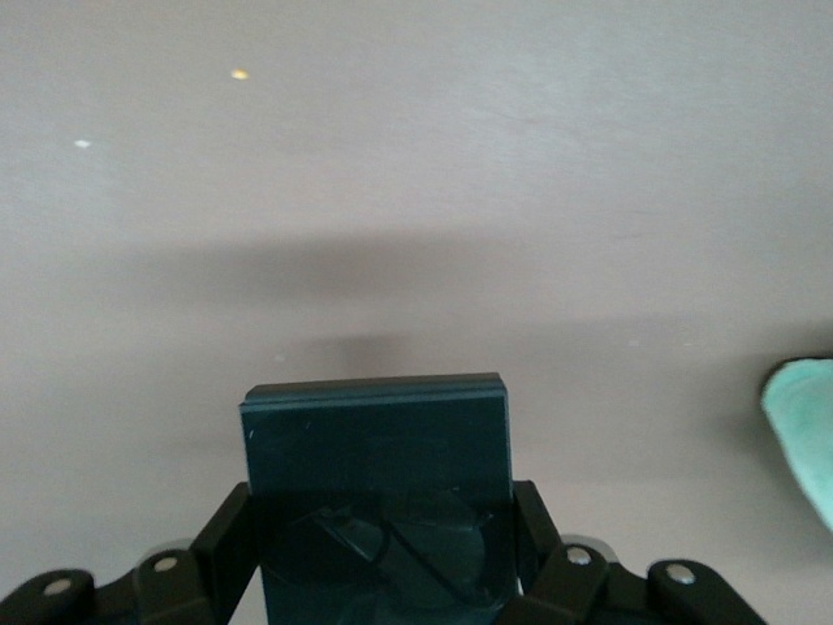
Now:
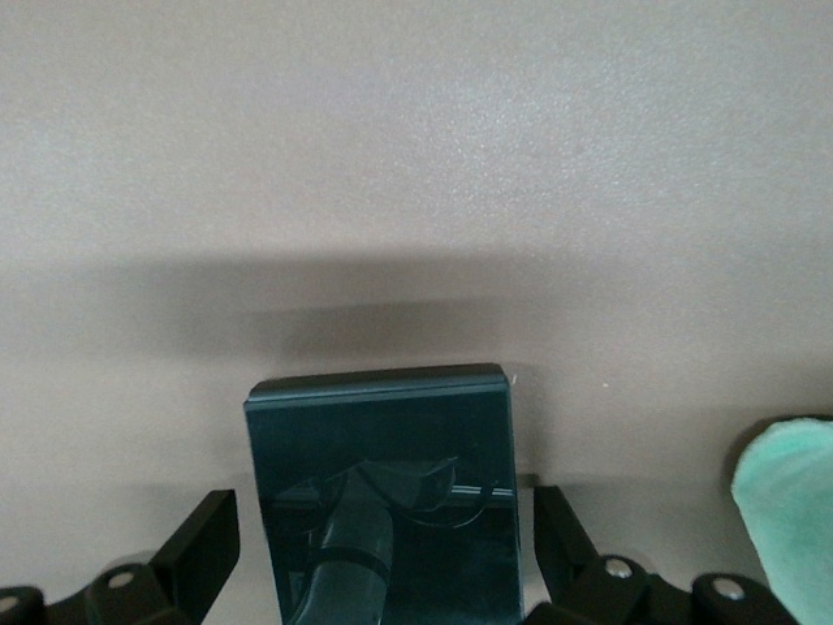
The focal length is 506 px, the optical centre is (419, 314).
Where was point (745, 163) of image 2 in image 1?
[771, 214]
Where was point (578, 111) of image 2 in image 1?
[675, 189]
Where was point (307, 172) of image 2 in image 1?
[516, 229]
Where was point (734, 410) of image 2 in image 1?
[764, 356]
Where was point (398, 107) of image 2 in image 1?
[570, 191]
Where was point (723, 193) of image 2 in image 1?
[758, 232]
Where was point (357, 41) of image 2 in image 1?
[547, 154]
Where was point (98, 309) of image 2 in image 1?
[385, 314]
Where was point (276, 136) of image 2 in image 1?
[498, 209]
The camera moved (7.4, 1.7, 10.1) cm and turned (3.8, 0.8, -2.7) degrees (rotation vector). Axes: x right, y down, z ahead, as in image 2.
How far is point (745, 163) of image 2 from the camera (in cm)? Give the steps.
Same point in image 1: (771, 214)
Lens distortion: small
With the camera's turn undone = (771, 214) rotated by (-3.8, -0.8, 2.7) degrees = (761, 265)
Parallax in y = 265 - 163 = 102 px
Pixels from centre = 265 - 314 = -49 px
Depth = (focal length · move down - pixels from centre · move ahead) / parallax = (506 · 1.7 - (-49) · 10.1) / 102 = (860.2 - (-494.9)) / 102 = 1355.1 / 102 = 13.3 cm
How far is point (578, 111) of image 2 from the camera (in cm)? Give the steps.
Same point in image 1: (675, 189)
Lens distortion: small
With the camera's turn undone = (675, 189) rotated by (-3.8, -0.8, 2.7) degrees = (668, 237)
Parallax in y = 237 - 111 = 126 px
Pixels from centre = 237 - 314 = -77 px
Depth = (focal length · move down - pixels from centre · move ahead) / parallax = (506 · 1.7 - (-77) · 10.1) / 126 = (860.2 - (-777.7)) / 126 = 1637.9 / 126 = 13.0 cm
